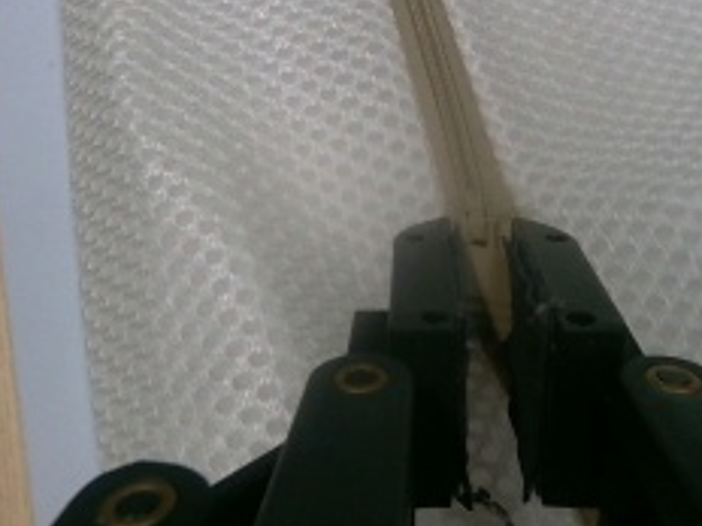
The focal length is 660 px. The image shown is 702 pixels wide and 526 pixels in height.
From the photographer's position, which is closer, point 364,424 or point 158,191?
point 364,424

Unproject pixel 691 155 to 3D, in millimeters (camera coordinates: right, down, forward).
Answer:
(66, -21, 120)

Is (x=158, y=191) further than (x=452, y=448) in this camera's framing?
Yes

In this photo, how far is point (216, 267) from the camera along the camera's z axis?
4.93 inches

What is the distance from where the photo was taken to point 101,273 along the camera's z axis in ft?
0.446

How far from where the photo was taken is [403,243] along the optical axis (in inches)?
3.69

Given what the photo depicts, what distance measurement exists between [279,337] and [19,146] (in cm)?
8.7

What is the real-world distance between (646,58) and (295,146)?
0.250 feet

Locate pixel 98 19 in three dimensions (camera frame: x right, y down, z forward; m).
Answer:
(-0.053, -0.052, 0.144)

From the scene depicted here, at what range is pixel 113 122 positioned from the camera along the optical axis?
0.138m

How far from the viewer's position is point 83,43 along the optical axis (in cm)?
14.5

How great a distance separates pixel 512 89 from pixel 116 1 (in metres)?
0.087

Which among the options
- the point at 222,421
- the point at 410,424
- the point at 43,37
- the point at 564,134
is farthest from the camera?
the point at 43,37

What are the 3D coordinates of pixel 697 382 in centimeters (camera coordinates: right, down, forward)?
(3.6, 1.3, 6.6)

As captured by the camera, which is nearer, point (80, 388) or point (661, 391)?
point (661, 391)

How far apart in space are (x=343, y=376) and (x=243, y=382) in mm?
33

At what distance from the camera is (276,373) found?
0.100m

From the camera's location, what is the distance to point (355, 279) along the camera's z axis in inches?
4.09

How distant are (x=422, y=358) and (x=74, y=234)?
0.094 m

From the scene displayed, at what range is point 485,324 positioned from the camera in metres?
0.094

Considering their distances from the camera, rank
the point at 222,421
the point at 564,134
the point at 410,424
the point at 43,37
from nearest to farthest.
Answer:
the point at 410,424 < the point at 222,421 < the point at 564,134 < the point at 43,37

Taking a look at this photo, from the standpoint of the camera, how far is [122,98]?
5.41 inches
